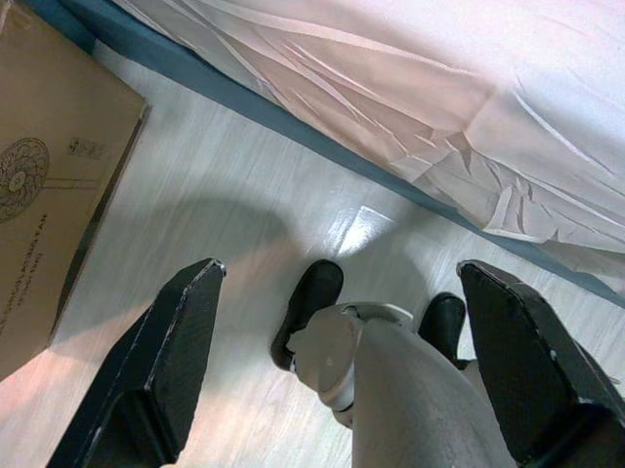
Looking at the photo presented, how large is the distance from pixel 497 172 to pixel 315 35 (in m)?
0.169

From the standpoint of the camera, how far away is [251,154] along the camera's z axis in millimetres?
623

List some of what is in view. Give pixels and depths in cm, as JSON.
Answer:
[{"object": "brown cardboard box", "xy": [49, 186], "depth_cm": 41.8}]

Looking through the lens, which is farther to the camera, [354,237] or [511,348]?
[354,237]

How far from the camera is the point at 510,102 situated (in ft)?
0.776

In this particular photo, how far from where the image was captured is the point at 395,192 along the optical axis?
0.650 meters

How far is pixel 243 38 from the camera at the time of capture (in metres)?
0.295

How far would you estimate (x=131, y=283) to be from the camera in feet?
2.049

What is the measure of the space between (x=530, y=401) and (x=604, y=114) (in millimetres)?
217

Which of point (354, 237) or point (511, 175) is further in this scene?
point (354, 237)

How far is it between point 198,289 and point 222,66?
1.083ft

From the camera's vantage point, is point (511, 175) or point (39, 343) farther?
point (39, 343)

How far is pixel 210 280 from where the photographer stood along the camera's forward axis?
0.102 metres

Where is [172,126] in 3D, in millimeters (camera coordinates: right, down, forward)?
(-220, -163, 606)

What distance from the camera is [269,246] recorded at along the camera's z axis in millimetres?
645

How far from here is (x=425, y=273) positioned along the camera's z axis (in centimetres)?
68.0

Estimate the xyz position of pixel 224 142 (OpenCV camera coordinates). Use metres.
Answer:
(-0.143, -0.140, 0.617)

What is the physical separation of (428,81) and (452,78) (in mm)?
16
